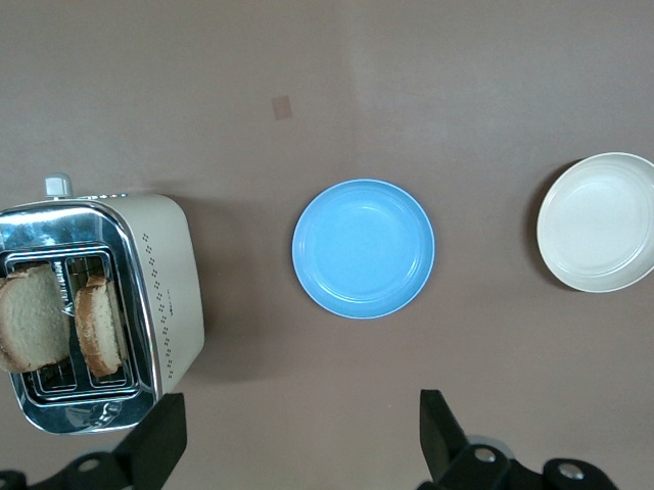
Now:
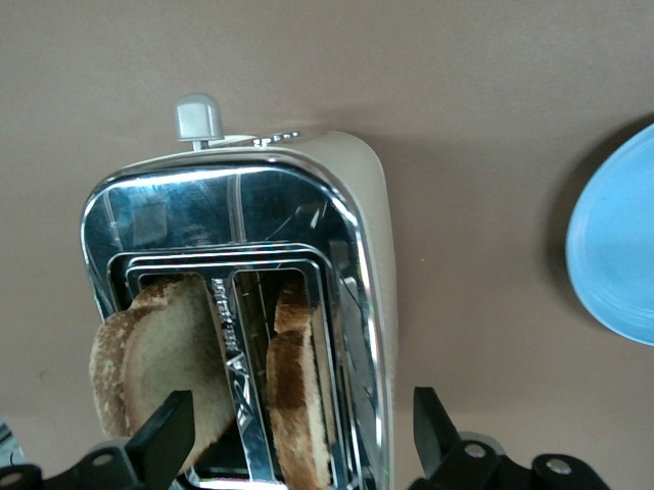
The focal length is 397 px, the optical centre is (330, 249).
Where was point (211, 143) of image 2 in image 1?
[66, 198]
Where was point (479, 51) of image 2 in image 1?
[238, 152]
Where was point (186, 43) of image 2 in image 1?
[63, 140]
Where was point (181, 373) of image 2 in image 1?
[34, 316]
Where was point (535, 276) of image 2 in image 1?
[287, 281]
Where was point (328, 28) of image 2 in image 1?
[153, 136]
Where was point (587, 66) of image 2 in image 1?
[294, 162]
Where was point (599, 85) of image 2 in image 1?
[302, 171]
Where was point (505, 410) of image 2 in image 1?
[284, 376]
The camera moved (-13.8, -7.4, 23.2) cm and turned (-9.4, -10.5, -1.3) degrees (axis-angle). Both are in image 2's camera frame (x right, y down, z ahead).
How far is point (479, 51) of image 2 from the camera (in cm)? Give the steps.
Same point in image 1: (238, 152)
Lens distortion: small
Corrected for the turn = (238, 152) rotated by (9.4, 10.5, 1.3) degrees = (313, 81)
Shift in x = 313 − 479 = -166 px
Pixels from centre = 313 − 330 = -17 px
Depth = (focal length × move right − pixels from centre × move ahead) / shift = (397 × (-13.8) − (-17) × 23.2) / (-166) = (-5478.6 − (-394.4)) / (-166) = -5084.2 / (-166) = 30.6 cm
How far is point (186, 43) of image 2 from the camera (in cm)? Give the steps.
Same point in image 1: (63, 140)
Lens distortion: small
Corrected for the turn = (63, 140) rotated by (9.4, 10.5, 1.3) degrees = (149, 76)
Shift in x = 149 − 186 = -37 px
Pixels from centre = 149 − 330 = -181 px
Depth = (focal length × move right − pixels from centre × move ahead) / shift = (397 × (-13.8) − (-181) × 23.2) / (-37) = (-5478.6 − (-4199.2)) / (-37) = -1279.4 / (-37) = 34.6 cm
